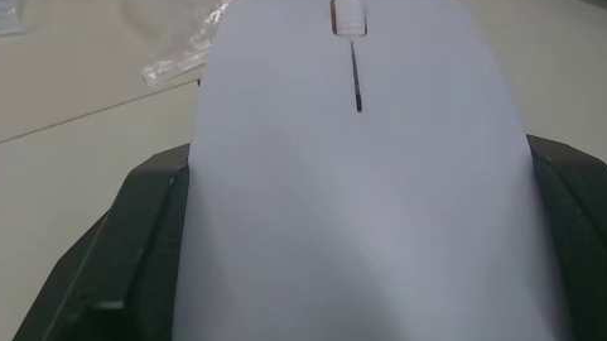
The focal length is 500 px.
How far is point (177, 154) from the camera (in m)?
0.087
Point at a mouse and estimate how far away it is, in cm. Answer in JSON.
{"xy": [369, 263], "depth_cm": 7.1}
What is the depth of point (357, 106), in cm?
8.7
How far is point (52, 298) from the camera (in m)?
0.060
